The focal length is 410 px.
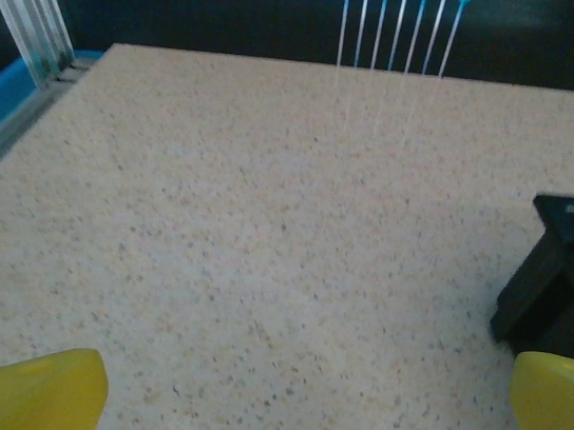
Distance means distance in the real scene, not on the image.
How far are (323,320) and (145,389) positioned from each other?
98 millimetres

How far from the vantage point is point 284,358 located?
0.214 meters

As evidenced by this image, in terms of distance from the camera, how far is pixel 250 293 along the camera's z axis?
0.242 meters

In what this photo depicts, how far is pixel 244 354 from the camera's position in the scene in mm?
215

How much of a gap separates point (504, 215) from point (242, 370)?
0.217 metres

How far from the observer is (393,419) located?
193 millimetres

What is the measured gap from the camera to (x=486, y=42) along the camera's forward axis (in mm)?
414

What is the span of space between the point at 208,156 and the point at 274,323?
0.517 ft

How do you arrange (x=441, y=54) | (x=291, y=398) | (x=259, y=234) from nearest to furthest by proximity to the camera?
(x=291, y=398), (x=259, y=234), (x=441, y=54)

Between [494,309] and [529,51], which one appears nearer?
[494,309]

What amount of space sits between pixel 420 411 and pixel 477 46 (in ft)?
1.225

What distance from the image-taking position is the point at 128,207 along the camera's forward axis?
288mm

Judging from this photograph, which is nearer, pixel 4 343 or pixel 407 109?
pixel 4 343

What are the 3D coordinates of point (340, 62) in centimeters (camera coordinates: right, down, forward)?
(5.8, -16.6, 44.8)

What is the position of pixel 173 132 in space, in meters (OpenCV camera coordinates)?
(-0.096, -0.070, 0.351)

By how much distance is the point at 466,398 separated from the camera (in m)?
0.201

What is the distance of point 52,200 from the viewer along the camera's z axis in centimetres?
29.0
